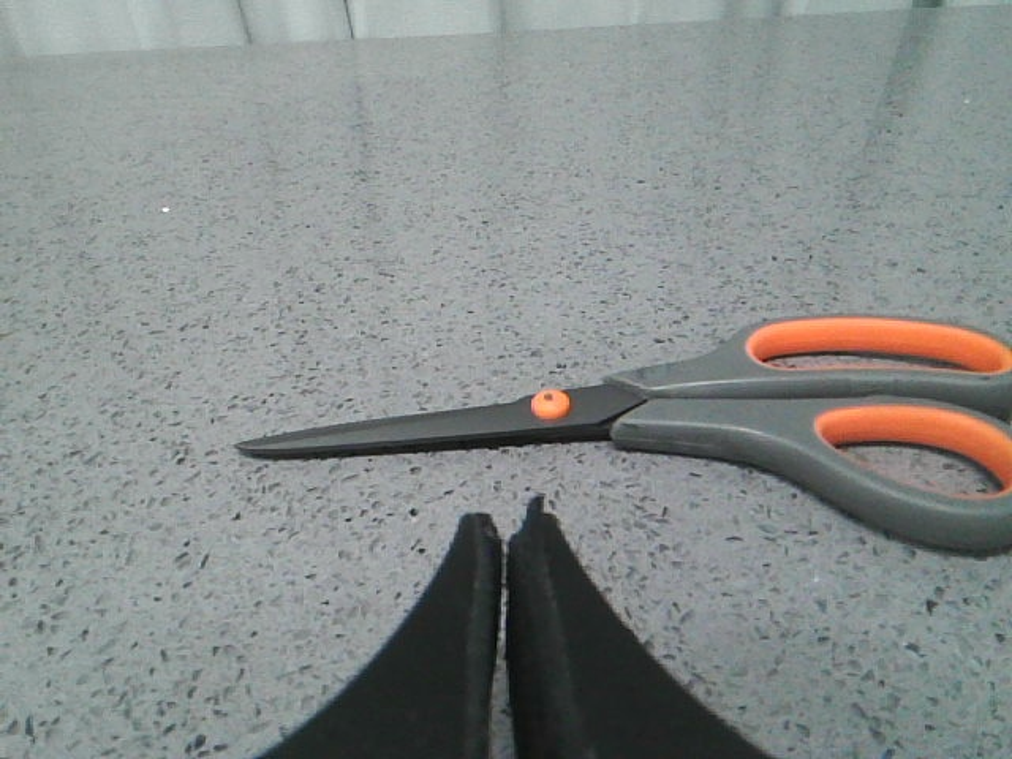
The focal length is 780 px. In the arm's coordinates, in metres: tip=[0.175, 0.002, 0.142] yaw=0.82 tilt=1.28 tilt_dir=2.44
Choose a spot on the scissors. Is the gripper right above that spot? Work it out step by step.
Scissors: at (696, 415)
Spot straight below the gripper: (525, 711)
Error right in the image ≈ 0.045 m
Error up in the image ≈ 0.072 m
Image right, in the arm's axes = (cos(yaw), sin(yaw)) = (cos(0.82), sin(0.82)) = (0.682, 0.731)
Image up, in the arm's axes = (-sin(yaw), cos(yaw)) = (-0.731, 0.682)
Move = error right · image right + error up · image up = 0.045 · (0.682, 0.731) + 0.072 · (-0.731, 0.682) = (-0.022, 0.082) m
Target = tip + move = (0.175, 0.002) + (-0.022, 0.082) = (0.153, 0.084) m
Length of the move = √((-0.022)² + 0.082²) = 0.085 m
Lined up (within 0.02 m)? 0.085 ≥ 0.02, so no
